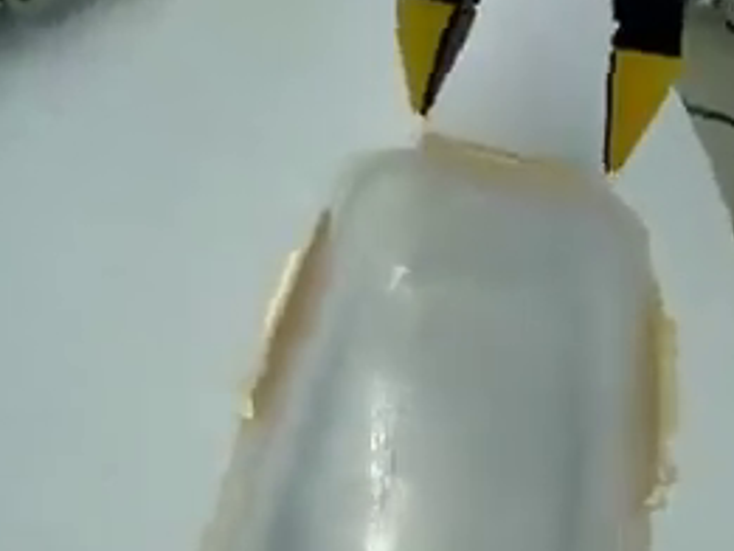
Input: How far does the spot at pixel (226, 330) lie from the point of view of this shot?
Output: ~9.9 inches.
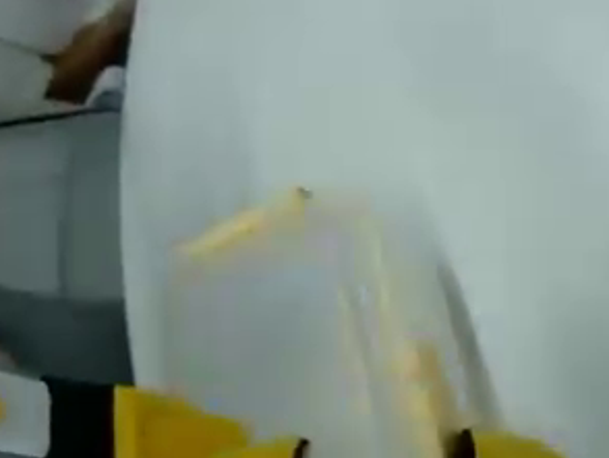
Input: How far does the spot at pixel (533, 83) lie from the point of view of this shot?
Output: ~7.3 inches.
